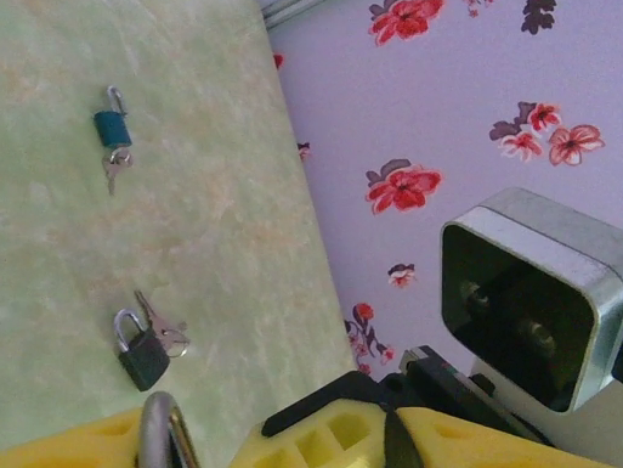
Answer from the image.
With a gradient filter shading the lower part of the frame, which of the small teal padlock at (111, 120) or the dark padlock at (142, 355) receives heavier shading? Answer: the dark padlock
Would turning the camera left swing it toward or away from the dark padlock at (142, 355)? Answer: toward
